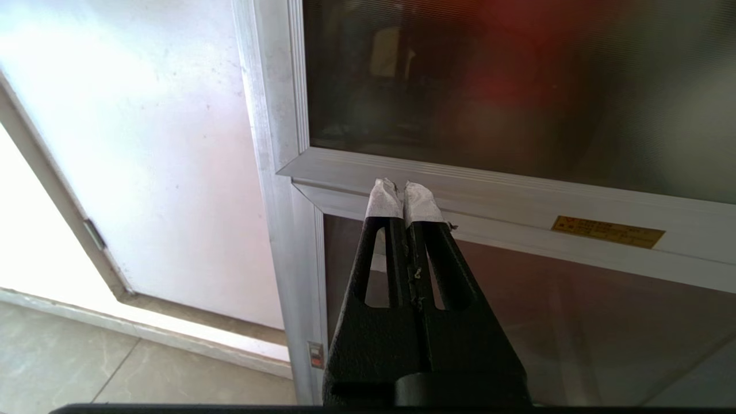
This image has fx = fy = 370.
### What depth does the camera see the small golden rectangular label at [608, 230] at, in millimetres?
319 millimetres.

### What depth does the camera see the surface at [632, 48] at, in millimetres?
259 millimetres.

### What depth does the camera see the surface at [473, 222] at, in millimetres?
348 millimetres.

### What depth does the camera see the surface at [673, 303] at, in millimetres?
352 millimetres.

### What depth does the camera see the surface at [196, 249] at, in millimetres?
867 millimetres.

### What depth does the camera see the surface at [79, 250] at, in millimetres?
944 millimetres.

